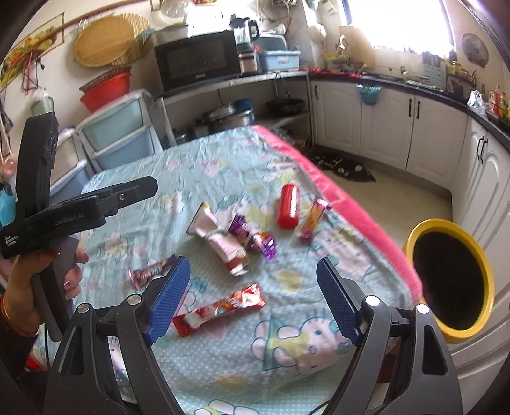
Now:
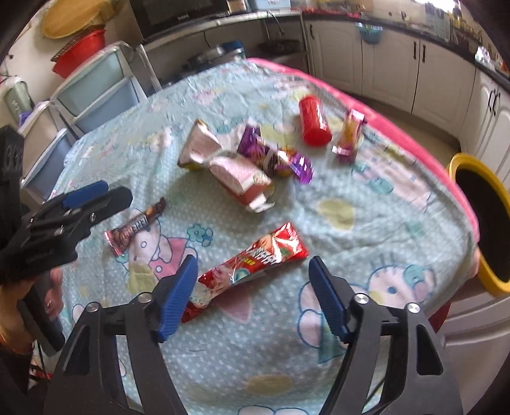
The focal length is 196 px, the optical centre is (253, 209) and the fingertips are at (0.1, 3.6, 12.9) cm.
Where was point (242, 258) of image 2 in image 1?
[222, 302]
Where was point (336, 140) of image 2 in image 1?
[301, 225]
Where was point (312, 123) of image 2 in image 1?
[285, 211]
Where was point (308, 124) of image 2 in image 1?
[282, 211]
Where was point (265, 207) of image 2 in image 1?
[242, 272]
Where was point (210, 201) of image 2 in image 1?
[207, 263]
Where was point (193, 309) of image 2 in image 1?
[189, 328]
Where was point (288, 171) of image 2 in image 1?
[259, 250]
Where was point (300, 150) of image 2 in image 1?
[273, 232]
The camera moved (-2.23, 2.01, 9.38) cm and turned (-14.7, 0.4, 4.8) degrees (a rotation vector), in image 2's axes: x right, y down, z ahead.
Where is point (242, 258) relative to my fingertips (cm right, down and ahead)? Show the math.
Match in image 1: (222, 302)
Lens distortion: small
With the camera's turn undone = (222, 302) rotated by (14.7, -0.4, -4.8) degrees = (228, 248)
Disparity in x = 228 - 242 = -14 px
Pixels from centre = 228 - 253 = -25 px
Depth = (focal length · move right - pixels from centre · move ahead) / disparity = (196 · (-2.23) - (-25) · 9.38) / (-14) = (-437.08 - (-234.5)) / (-14) = -202.58 / (-14) = 14.5 cm
Right of the camera = (x - centre x) · depth / focal length = (242 - 253) · 14.5 / 196 = -0.8 cm
Down from the camera = (y - centre y) · depth / focal length = (258 - 209) · 14.5 / 196 = 3.6 cm
Offset = (right, down, depth) - fingertips = (-0.8, 3.6, 14.5) - (0.1, 3.6, 12.9) = (-0.9, 0.0, 1.6) cm
Between the fingers? maybe
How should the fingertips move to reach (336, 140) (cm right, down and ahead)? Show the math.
Match in image 1: (301, 225)
Lens distortion: too large to triangulate
Depth by eye ≈ 20.8 cm
Right of the camera ≈ 9.9 cm
Down from the camera ≈ -8.2 cm
Offset = (right, down, depth) - fingertips = (9.9, -8.2, 20.8) - (0.1, 3.6, 12.9) = (9.8, -11.8, 7.9) cm
Between the fingers? no
